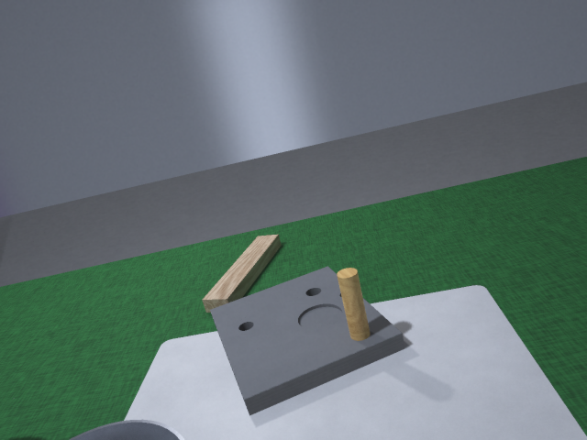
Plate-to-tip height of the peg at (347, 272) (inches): 2.5 in
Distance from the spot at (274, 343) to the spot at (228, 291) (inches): 5.4 in
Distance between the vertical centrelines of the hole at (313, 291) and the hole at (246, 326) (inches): 3.3 in
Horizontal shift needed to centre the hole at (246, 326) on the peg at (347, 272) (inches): 4.8 in
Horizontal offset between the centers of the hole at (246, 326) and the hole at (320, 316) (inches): 3.0 in
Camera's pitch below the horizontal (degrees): 20 degrees
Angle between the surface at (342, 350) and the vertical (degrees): 90 degrees
